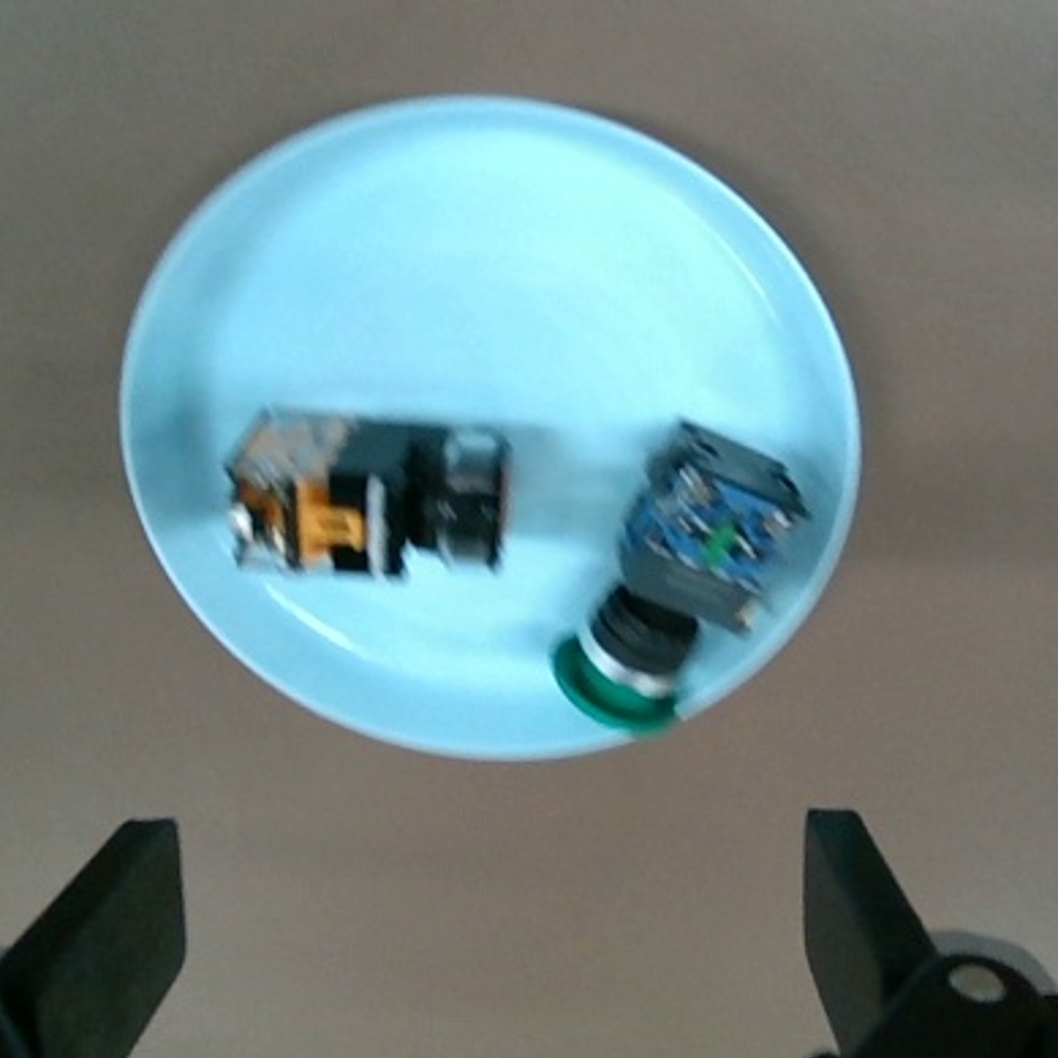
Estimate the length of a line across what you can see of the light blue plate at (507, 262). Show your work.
True size ≈ 18.3 cm
Opposite edges: (123, 428), (858, 428)
Size in pixels = 858 - 123 = 735 px
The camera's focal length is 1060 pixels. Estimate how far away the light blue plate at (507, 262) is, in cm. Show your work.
Depth = focal length * true size / size in pixels = 1060 * 18.3 / 735 = 26.4 cm
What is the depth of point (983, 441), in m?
0.279
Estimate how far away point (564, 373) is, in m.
0.272
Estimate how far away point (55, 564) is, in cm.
30.3
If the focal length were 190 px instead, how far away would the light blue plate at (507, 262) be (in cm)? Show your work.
Depth = focal length * true size / size in pixels = 190 * 18.3 / 735 = 4.7 cm
